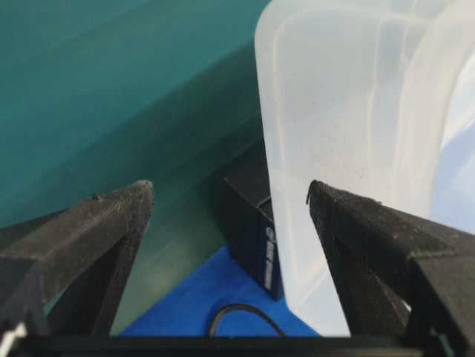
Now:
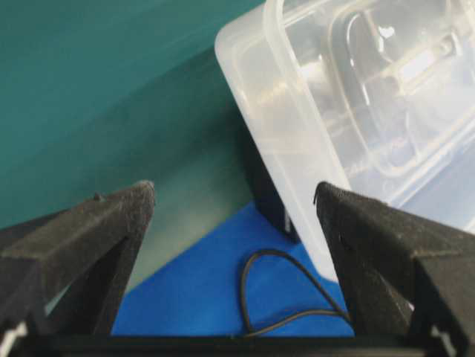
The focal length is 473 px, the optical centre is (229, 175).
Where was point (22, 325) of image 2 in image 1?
on the gripper
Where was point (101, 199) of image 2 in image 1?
on the gripper
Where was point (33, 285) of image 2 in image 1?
on the gripper
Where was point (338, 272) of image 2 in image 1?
on the gripper
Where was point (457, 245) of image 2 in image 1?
on the gripper
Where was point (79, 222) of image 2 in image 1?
on the gripper
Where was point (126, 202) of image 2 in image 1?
on the gripper
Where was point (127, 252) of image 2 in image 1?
on the gripper
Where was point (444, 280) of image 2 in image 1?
on the gripper
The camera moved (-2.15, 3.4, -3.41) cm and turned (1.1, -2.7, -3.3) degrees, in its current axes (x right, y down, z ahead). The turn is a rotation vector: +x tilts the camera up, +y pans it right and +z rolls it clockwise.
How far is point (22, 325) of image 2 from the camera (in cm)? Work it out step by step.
Match in image 1: it moves with the camera, so can't triangulate
Depth by eye ≈ 8.8 cm
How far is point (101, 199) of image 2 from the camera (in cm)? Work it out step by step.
Match in image 1: it moves with the camera, so can't triangulate
Depth by eye ≈ 13.7 cm
